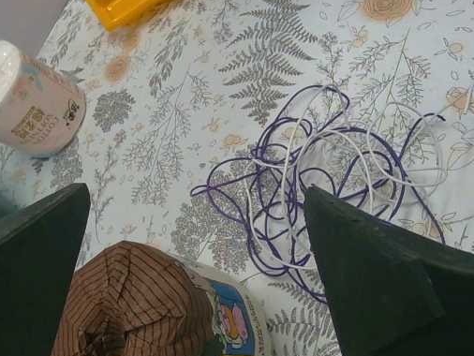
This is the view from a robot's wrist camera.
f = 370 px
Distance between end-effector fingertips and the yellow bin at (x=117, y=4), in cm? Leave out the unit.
37.6
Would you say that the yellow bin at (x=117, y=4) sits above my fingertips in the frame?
yes
